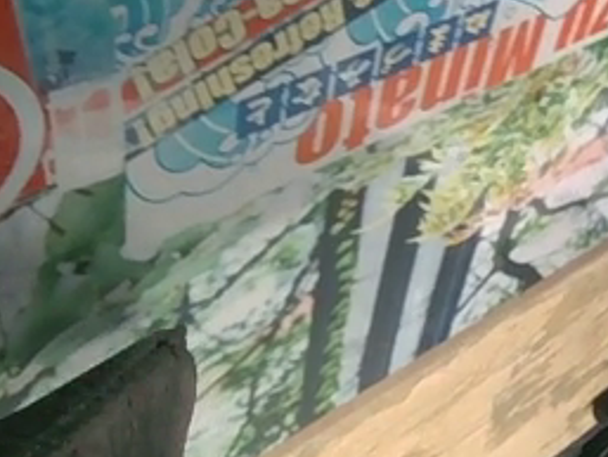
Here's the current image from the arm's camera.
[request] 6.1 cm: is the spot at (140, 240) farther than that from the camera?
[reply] Yes
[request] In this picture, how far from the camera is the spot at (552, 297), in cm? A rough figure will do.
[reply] The depth is 30 cm.
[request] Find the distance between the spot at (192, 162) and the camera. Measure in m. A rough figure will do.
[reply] 0.14 m from the camera.
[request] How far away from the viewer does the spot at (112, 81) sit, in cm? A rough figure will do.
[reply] About 12 cm from the camera.
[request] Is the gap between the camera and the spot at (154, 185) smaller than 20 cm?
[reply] Yes
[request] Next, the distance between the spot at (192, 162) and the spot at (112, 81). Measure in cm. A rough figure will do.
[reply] I get 2 cm.
